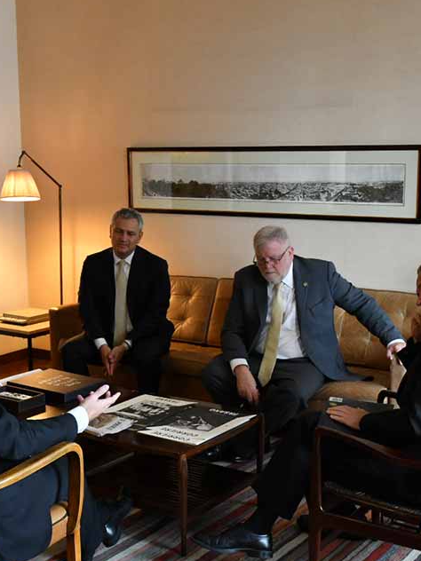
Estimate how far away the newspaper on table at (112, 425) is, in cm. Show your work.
Endpoints: (85, 430), (134, 421)
Physical size ≈ 21.6 cm
Apparent size = √((134 − 85)² + (430 − 421)²) = 50 px
Focal length ≈ 840 px
Distance from the camera = focal length × physical size / apparent size = 840 × 21.6 / 50 = 362.9 cm
